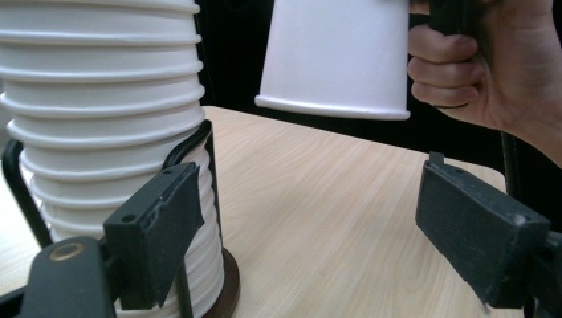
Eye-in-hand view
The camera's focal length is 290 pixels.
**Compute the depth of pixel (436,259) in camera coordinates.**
about 10.0 in

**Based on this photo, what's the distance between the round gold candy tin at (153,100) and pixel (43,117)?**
No round gold candy tin in view, so I can't say.

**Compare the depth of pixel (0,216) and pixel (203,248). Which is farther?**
pixel (0,216)

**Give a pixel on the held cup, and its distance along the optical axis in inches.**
(334,53), 5.2 in

